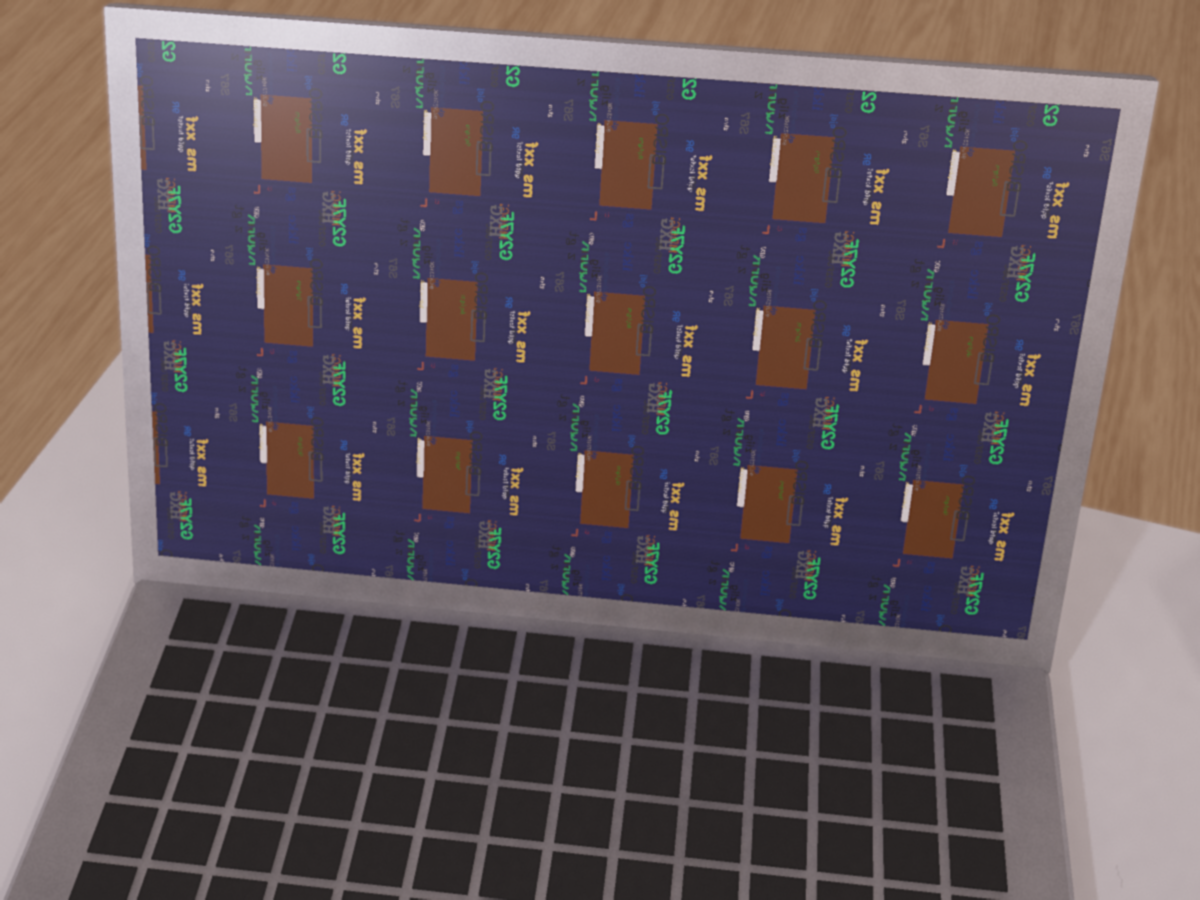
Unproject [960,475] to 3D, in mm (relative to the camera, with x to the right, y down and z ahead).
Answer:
(111, 8, 460)

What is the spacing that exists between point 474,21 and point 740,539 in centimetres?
220.5

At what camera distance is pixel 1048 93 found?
1.380 feet

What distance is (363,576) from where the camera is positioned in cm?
49.2

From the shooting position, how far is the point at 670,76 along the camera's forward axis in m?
0.428

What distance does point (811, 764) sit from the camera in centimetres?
45.5

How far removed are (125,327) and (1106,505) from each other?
153.4cm

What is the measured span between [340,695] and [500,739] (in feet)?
0.173

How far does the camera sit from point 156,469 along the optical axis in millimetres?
486

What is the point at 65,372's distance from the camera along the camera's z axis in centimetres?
194.0

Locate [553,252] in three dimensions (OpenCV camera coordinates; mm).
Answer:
(-14, -59, 449)

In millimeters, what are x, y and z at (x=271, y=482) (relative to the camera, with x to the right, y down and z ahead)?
(-106, 10, 483)

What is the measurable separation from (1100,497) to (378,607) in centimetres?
148.0

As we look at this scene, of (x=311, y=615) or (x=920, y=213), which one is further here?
(x=311, y=615)

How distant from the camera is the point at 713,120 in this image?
431 millimetres

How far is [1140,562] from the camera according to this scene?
52.5 cm

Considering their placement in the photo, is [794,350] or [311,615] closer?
[794,350]

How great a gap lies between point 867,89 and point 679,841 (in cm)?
22.3

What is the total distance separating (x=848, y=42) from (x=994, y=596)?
2.171 metres

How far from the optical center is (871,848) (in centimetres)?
43.4
